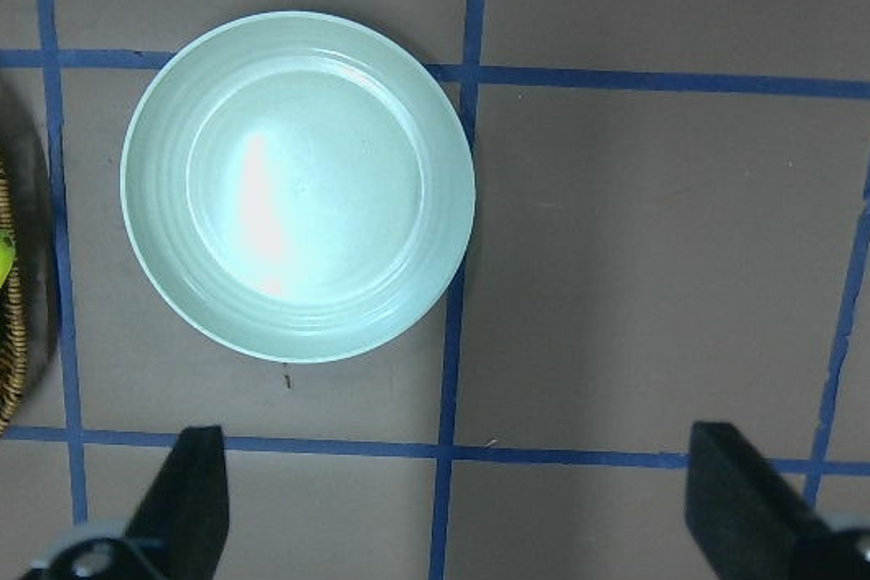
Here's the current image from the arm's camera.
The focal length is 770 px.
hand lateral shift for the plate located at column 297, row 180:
left: 3.1 inches
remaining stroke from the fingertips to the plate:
11.8 inches
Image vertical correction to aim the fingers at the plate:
up
